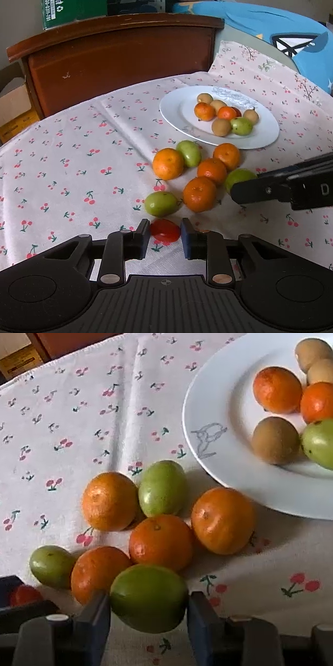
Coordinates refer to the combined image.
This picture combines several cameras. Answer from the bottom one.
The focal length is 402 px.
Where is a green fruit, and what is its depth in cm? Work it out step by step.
Location: (149, 598)
Endpoints: (141, 632), (153, 565)
Size in pixels = sqrt((153 - 141)^2 + (632 - 565)^2) = 68 px
Real size: about 2.5 cm
Distance from the camera = focal length * real size / size in pixels = 402 * 2.5 / 68 = 14.8 cm
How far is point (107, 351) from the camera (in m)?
0.395
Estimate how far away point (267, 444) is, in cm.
20.6
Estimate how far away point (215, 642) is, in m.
0.096
